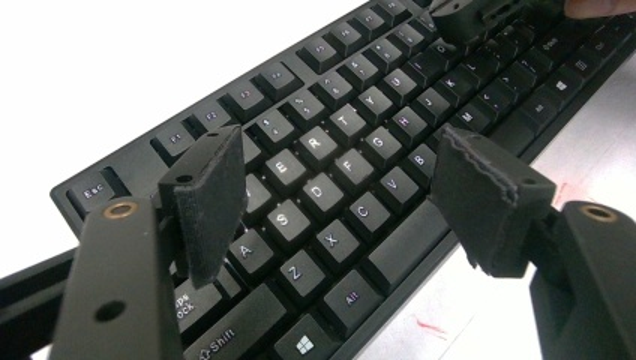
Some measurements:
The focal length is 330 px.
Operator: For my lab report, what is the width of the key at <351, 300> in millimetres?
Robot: roughly 20 mm
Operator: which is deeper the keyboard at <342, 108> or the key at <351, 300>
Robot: the keyboard
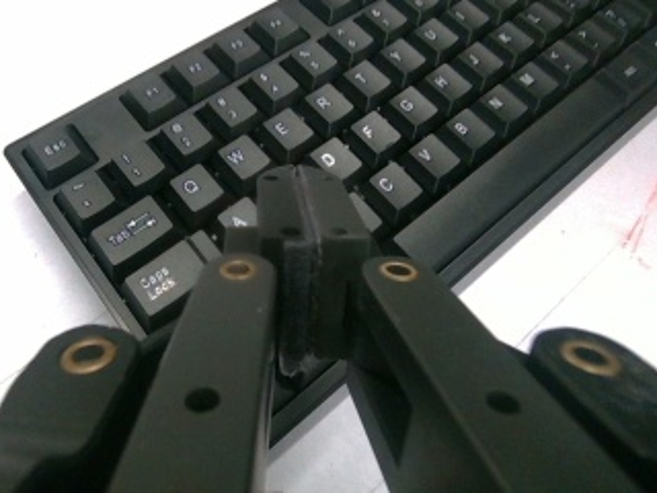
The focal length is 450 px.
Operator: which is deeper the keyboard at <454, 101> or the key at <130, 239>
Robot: the keyboard
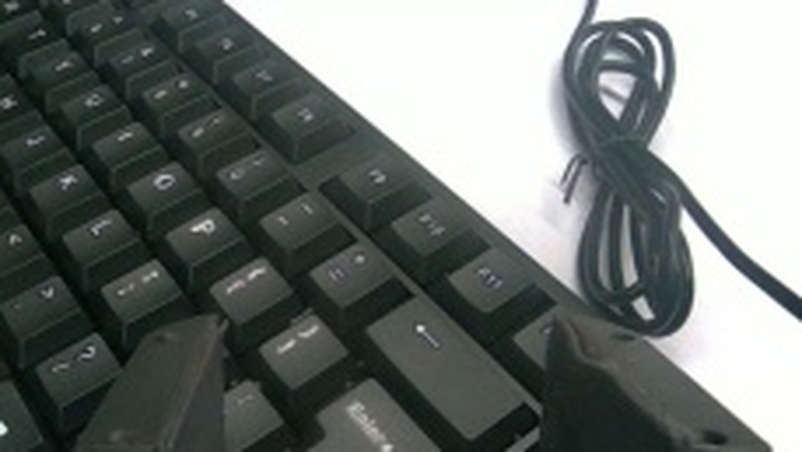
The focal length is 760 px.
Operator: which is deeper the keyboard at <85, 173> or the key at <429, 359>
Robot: the keyboard
